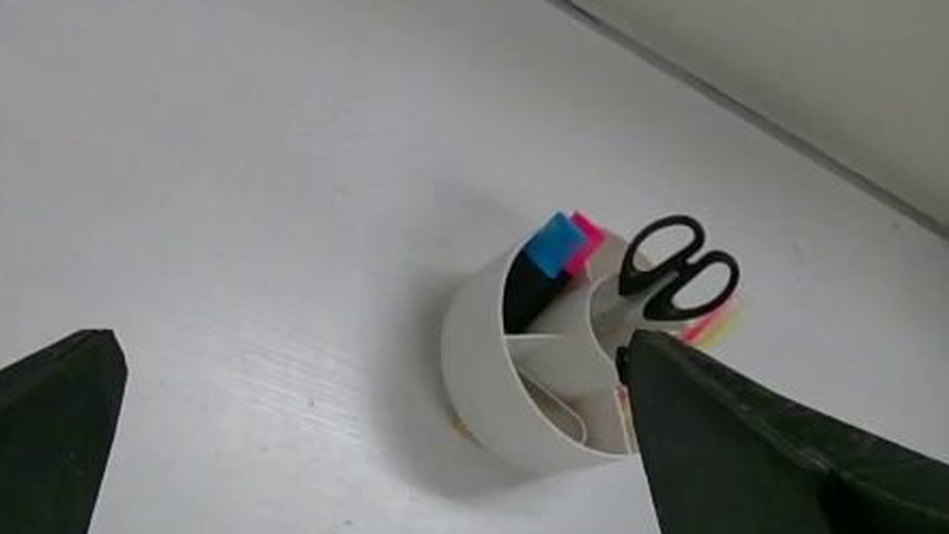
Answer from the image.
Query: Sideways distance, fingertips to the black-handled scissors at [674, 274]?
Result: 16.2 cm to the right, approximately.
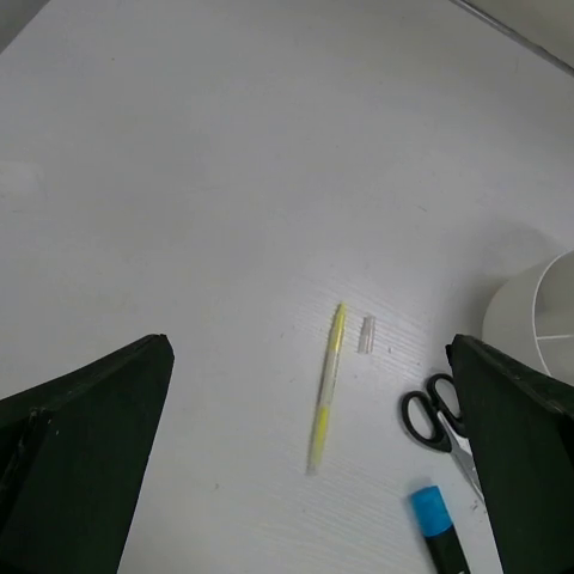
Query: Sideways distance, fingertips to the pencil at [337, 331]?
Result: 1.4 cm to the right, approximately.
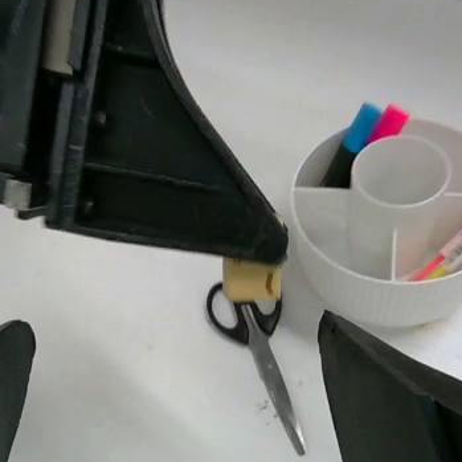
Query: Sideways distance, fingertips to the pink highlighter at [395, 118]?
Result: 15.6 cm to the right, approximately.
